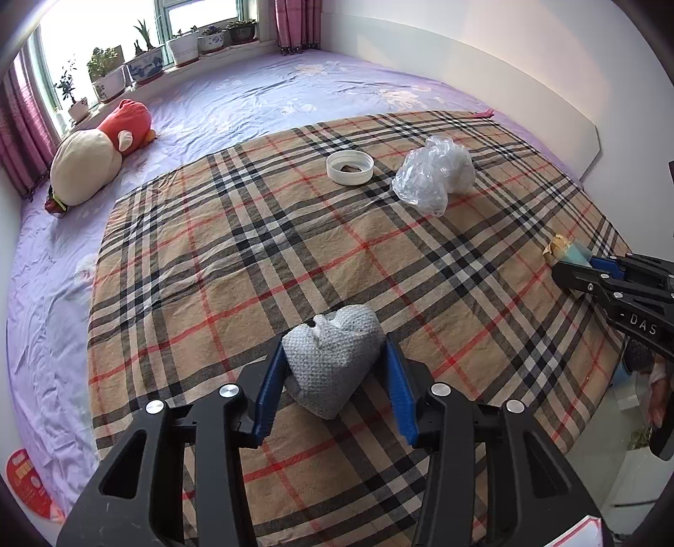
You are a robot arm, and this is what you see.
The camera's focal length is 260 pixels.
camera to the point at x=246, y=388 distance pls
Measure in mm. -> 80mm
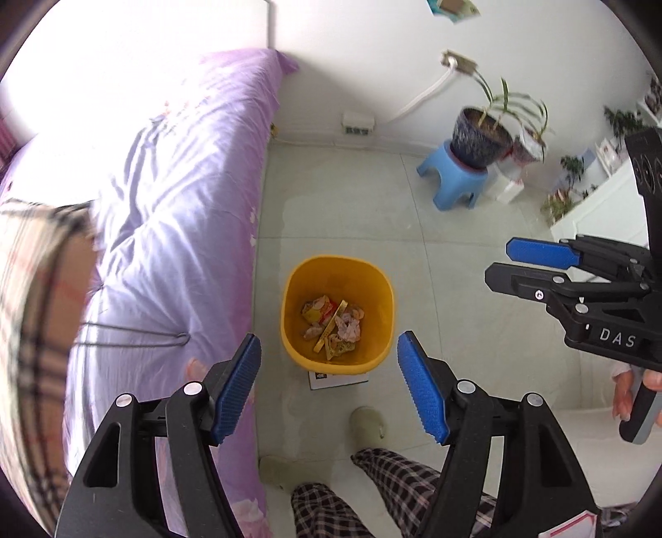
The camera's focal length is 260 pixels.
camera to the point at x=455, y=190 distance pls
Measure in mm. -> 959mm
